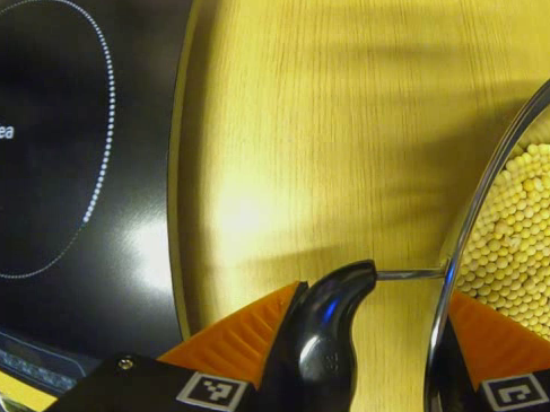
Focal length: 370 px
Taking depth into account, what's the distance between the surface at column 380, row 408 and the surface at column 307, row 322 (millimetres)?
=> 154 millimetres.
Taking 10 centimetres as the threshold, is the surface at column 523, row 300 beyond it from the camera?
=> Yes.
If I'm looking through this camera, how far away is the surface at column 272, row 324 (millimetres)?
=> 122 millimetres.
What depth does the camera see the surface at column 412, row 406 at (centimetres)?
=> 20.7 centimetres.
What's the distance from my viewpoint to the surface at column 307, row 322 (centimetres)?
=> 12.2 centimetres.
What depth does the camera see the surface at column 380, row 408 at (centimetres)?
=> 20.9 centimetres.
